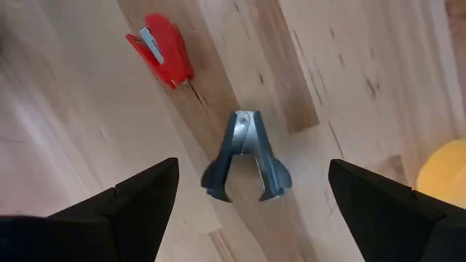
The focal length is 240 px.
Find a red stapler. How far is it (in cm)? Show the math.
Pixel: (162, 47)
Opposite edges: (147, 64), (182, 36)
Size in the image = sqrt((182 - 147)^2 + (64 - 36)^2) = 45 px
Real size: about 2.7 cm
Depth = focal length * real size / size in the image = 240 * 2.7 / 45 = 14.4 cm
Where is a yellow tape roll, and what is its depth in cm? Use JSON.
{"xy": [444, 171], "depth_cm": 14.6}
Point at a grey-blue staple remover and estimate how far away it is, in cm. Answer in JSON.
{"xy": [242, 134], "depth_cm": 14.2}
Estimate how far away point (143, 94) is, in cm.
15.1
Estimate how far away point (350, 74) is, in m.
0.148
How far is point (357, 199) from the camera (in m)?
0.087
